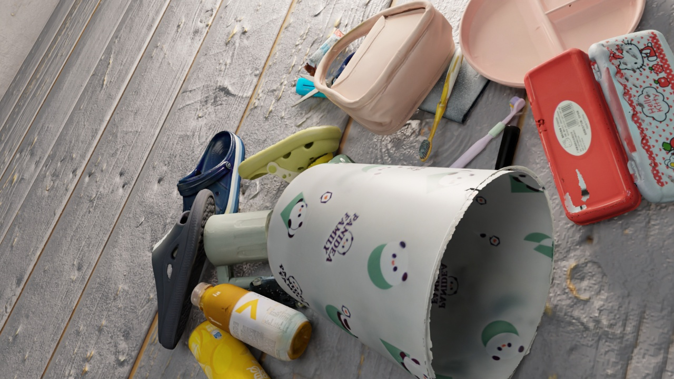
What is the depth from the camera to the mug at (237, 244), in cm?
76.3
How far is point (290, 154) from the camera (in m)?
0.762
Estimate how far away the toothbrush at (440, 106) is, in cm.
68.5
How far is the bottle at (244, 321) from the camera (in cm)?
69.3
